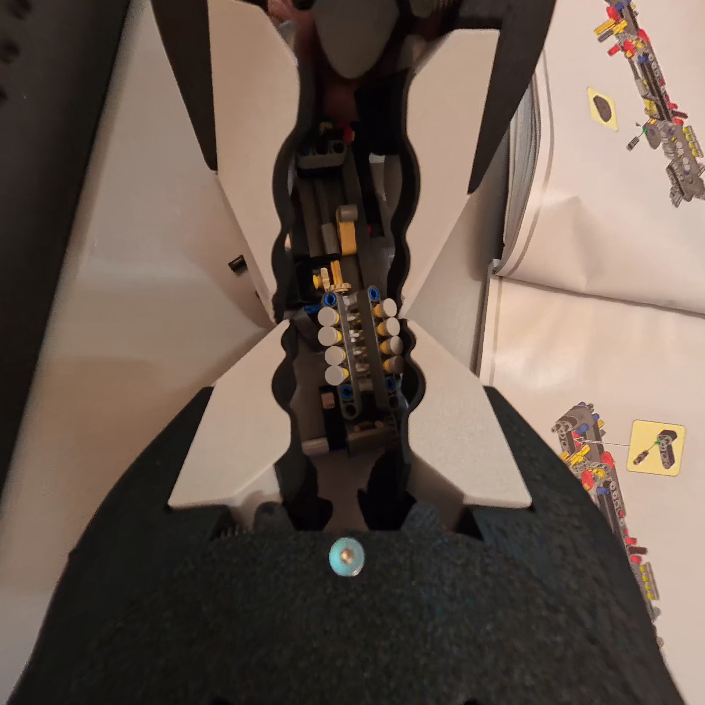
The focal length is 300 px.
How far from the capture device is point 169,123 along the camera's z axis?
0.157 metres

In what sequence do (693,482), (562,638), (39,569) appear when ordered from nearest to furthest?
(562,638)
(39,569)
(693,482)

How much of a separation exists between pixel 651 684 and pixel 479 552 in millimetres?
24

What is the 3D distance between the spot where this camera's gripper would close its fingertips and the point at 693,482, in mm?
211

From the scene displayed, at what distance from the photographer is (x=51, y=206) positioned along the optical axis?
0.140 meters

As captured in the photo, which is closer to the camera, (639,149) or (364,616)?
(364,616)

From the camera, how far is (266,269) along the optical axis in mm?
116

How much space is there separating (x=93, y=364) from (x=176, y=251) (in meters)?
0.070

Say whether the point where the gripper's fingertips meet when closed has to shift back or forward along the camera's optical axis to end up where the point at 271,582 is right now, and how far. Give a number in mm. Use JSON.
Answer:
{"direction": "back", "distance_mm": 106}

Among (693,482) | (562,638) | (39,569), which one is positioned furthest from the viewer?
(693,482)

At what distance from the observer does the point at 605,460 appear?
6.40 inches

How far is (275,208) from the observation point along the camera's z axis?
0.339 feet

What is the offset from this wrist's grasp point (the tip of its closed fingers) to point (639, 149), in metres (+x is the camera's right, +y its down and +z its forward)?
(0.156, -0.095, 0.008)

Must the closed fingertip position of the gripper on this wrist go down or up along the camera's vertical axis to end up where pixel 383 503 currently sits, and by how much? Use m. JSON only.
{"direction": "down", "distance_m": 0.093}

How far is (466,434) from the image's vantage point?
0.076 m

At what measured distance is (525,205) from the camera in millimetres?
140

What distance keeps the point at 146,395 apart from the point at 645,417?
0.880ft

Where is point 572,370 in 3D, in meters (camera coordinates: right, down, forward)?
(0.122, 0.010, 0.163)

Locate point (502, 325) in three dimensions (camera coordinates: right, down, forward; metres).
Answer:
(0.082, -0.015, 0.162)

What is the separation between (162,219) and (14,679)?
23.2cm

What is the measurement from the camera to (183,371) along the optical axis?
0.152m

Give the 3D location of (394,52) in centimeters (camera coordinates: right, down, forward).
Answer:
(1.4, -10.3, 10.2)

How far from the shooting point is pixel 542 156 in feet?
0.447

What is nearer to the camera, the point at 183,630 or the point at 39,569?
the point at 183,630

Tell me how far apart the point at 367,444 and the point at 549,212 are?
14.0 cm

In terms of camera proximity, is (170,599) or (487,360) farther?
(487,360)

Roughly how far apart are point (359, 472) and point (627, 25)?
30.1cm
